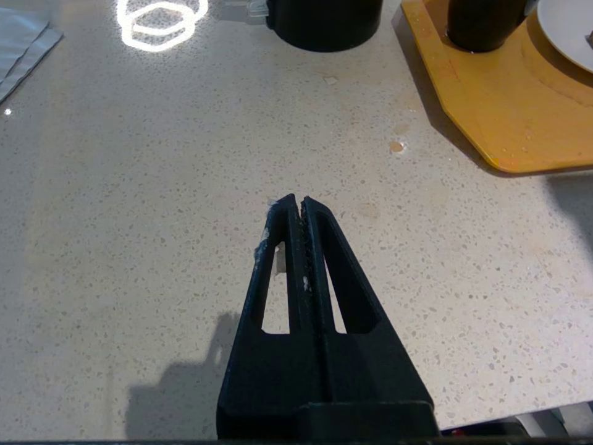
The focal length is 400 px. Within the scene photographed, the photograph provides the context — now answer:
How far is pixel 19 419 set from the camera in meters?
0.281

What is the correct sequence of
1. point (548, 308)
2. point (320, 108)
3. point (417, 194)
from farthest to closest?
point (320, 108)
point (417, 194)
point (548, 308)

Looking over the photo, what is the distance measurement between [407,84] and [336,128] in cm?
10.5

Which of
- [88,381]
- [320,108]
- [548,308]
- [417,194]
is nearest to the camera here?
[88,381]

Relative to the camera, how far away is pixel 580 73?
1.535 feet

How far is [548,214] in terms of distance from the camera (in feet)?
1.246

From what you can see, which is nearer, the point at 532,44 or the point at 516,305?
the point at 516,305

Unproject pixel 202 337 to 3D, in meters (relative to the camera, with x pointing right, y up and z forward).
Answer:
(-0.077, -0.092, 0.315)

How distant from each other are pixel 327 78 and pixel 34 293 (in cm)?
37.2

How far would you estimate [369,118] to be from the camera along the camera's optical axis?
17.02 inches

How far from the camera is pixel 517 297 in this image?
34.0 cm

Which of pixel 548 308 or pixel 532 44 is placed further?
pixel 532 44

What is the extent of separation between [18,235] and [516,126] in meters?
0.504

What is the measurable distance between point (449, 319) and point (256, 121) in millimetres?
268

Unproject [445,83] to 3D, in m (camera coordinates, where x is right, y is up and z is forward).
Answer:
(0.149, 0.141, 0.417)

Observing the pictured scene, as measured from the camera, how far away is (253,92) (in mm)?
449

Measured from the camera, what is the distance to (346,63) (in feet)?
1.556

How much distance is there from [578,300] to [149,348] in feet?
1.146

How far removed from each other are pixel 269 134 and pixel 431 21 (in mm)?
228

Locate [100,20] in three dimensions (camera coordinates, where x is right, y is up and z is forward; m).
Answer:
(-0.260, 0.269, 0.509)

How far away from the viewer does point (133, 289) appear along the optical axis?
332mm

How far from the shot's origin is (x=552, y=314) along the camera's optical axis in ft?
1.099
